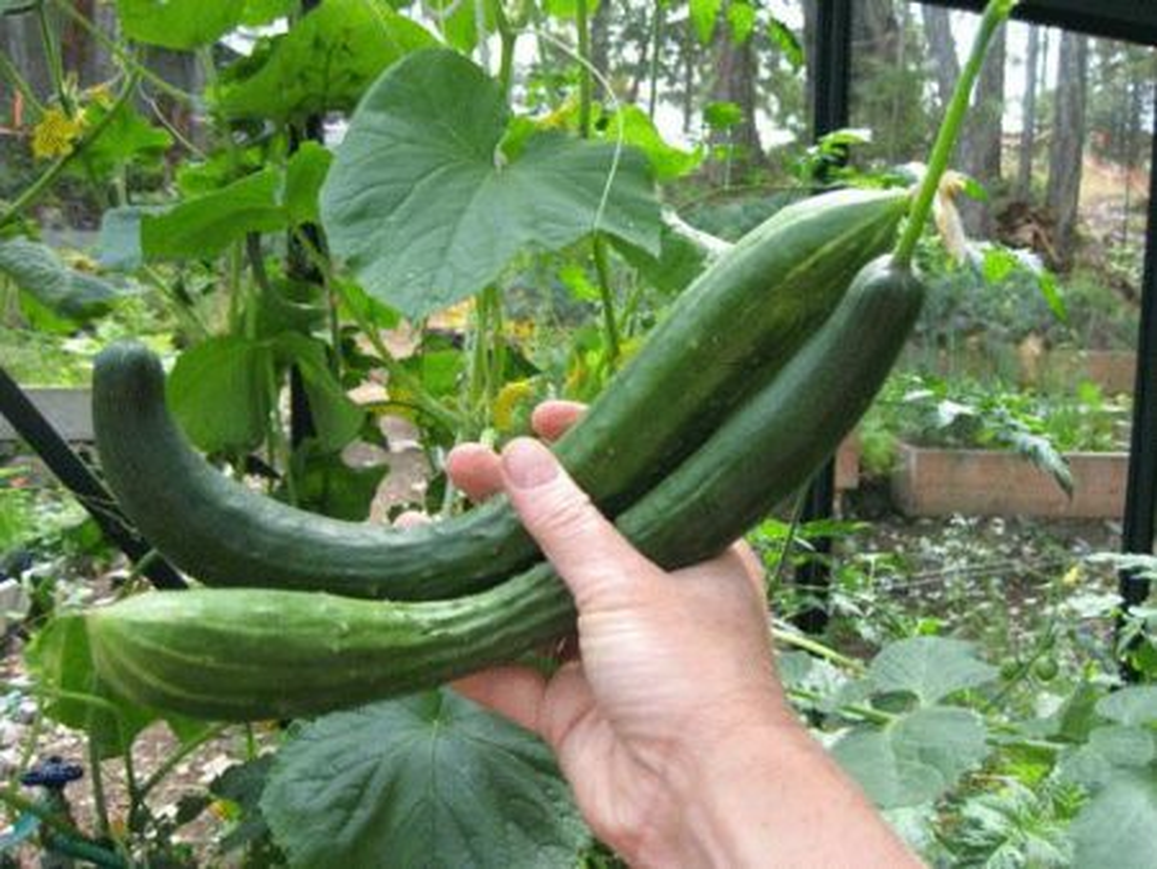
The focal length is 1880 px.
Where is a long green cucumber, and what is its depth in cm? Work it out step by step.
Position in the image: (525, 608)
Edges: (140, 700), (919, 307)
Span in pixels = √((919 − 140)² + (700 − 307)²) = 873 px
True span ≈ 29.9 cm
Depth = focal length × true span / span in pixels = 1880 × 29.9 / 873 = 64.4 cm
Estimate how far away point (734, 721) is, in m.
0.67
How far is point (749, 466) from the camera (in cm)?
65.5
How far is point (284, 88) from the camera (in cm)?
82.0
